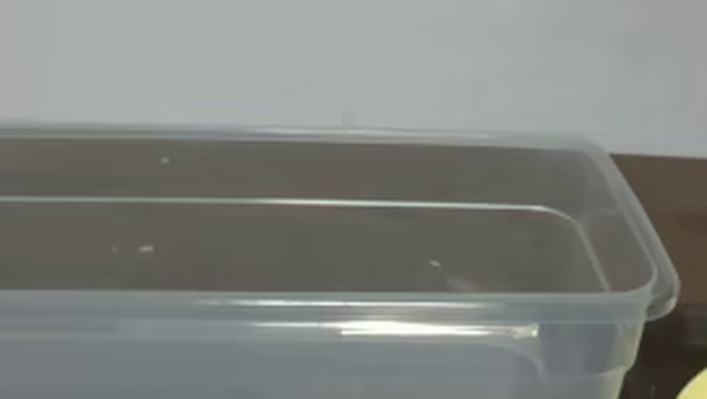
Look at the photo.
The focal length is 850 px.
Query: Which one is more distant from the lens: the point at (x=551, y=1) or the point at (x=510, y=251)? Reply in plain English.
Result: The point at (x=551, y=1) is the farther one.
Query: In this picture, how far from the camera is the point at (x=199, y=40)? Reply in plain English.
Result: The camera is 23.5 inches from the point at (x=199, y=40).
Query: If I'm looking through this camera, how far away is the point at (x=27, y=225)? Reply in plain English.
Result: Estimated at 15.6 inches.
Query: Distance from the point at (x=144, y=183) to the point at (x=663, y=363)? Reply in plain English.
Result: Straight line: 9.9 inches.
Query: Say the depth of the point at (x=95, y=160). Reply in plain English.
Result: Around 15.0 inches.
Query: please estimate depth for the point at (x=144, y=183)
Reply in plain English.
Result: Roughly 15.2 inches from the viewpoint.
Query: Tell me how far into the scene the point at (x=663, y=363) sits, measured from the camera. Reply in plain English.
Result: It's roughly 15.0 inches from the lens.
